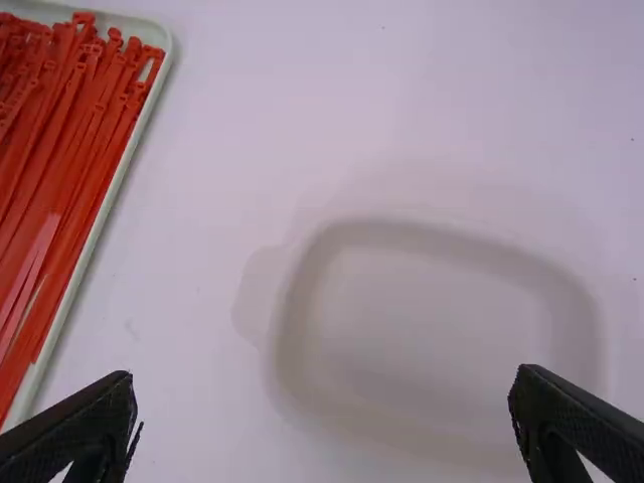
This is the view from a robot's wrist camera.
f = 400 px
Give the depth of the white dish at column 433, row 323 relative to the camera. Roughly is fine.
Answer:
0.27 metres
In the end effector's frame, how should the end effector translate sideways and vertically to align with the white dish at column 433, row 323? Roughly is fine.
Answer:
Right: 0.07 metres, down: 0.09 metres
